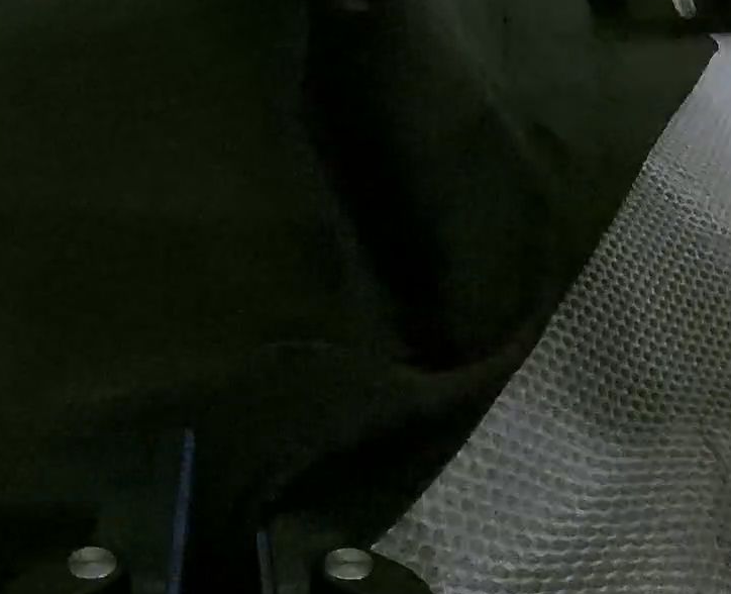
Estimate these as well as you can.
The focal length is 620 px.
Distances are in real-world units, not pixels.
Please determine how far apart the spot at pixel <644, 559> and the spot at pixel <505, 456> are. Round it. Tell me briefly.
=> Looks like 6 centimeters.
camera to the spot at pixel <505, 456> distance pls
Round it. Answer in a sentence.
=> It's about 16 centimeters away.
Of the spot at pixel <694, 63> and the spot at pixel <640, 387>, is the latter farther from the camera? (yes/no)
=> No
